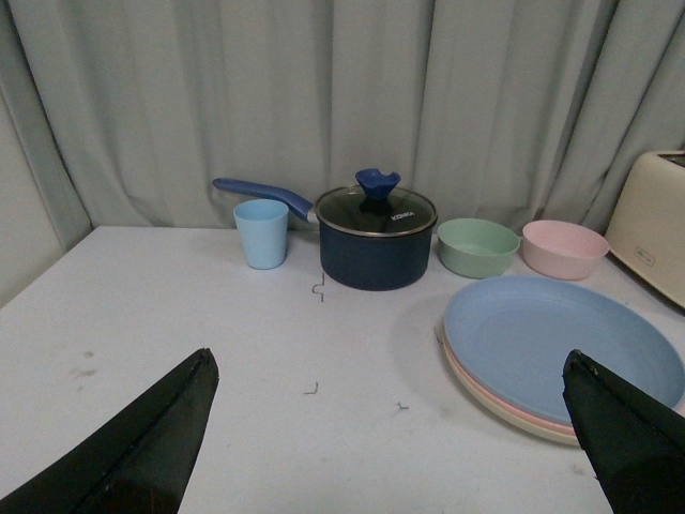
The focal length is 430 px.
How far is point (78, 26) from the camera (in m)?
0.542
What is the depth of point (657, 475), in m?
0.074
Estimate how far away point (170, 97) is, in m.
0.585
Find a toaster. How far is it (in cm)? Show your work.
Location: (645, 232)
Edge pixels: (644, 154), (644, 280)
Apparent size = 280 - 154 = 126 px
True size ~ 18.0 cm
Depth = focal length * true size / apparent size = 430 * 18.0 / 126 = 61.4 cm
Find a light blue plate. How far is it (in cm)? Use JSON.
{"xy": [512, 327], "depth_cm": 50.6}
